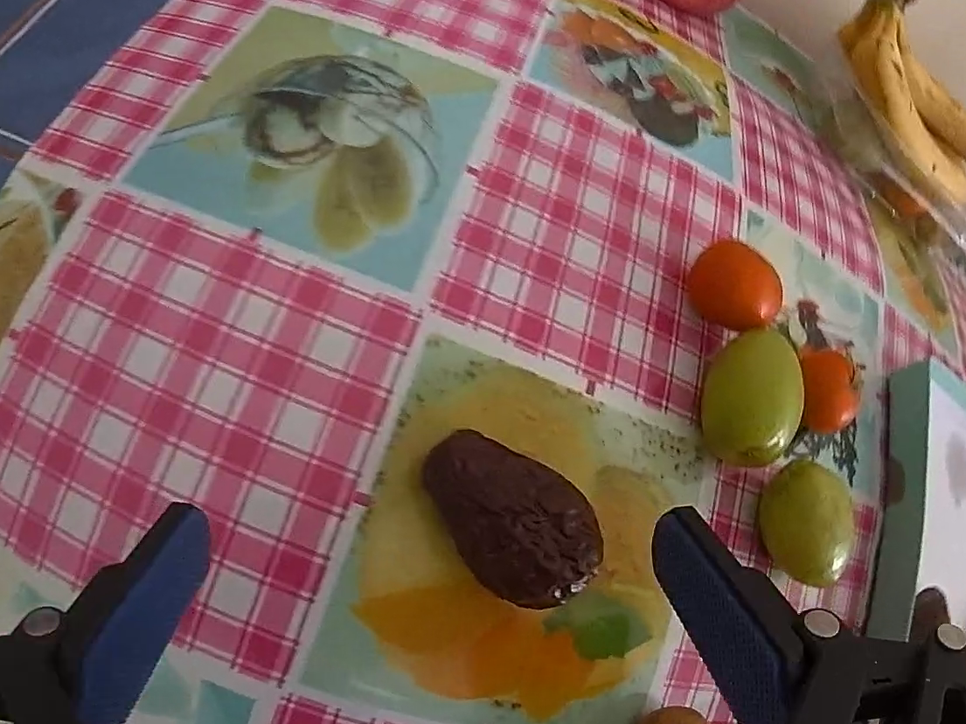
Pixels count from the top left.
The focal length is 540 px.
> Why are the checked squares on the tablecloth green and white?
They're actually pink and white.
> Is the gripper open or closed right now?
It's open.
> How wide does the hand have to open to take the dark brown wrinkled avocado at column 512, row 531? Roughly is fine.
35 mm
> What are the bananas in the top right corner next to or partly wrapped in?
Clear plastic
